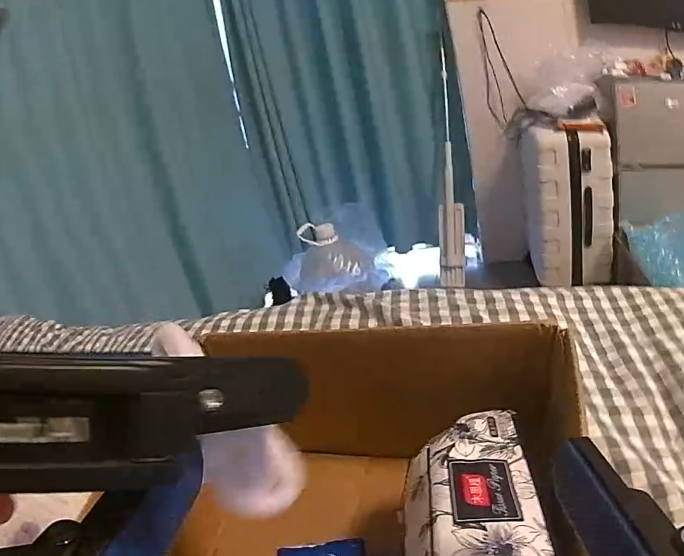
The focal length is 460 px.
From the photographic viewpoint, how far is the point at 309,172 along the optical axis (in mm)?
2066

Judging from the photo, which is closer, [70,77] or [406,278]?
[70,77]

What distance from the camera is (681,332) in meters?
0.324

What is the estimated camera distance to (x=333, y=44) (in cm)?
178.9

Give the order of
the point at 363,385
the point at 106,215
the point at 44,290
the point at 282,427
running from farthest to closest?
the point at 106,215 → the point at 44,290 → the point at 282,427 → the point at 363,385

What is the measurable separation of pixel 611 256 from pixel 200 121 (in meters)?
1.576

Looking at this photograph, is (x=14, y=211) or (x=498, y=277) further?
(x=498, y=277)

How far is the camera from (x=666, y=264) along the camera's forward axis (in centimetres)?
103.9

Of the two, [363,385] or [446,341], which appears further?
[363,385]

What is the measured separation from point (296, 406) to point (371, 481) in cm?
18.5

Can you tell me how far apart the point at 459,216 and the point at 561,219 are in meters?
0.493

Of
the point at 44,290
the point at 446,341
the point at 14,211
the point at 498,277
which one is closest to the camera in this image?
the point at 446,341

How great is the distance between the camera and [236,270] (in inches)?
71.64

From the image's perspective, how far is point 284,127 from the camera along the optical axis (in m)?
1.983

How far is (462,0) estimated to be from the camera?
154.2cm

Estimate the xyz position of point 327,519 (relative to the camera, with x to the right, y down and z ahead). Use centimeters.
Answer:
(-1.1, 15.0, 26.2)

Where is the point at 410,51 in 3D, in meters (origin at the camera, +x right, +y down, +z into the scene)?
(0.265, -0.941, 1.743)

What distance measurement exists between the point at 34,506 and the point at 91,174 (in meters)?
1.066

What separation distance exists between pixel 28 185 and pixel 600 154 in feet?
5.385

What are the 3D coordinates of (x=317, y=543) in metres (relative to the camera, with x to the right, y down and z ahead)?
(-0.017, 0.160, 0.248)

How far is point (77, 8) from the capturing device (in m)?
1.034

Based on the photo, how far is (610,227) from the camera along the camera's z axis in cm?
136.6

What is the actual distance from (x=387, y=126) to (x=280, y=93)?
0.497 metres
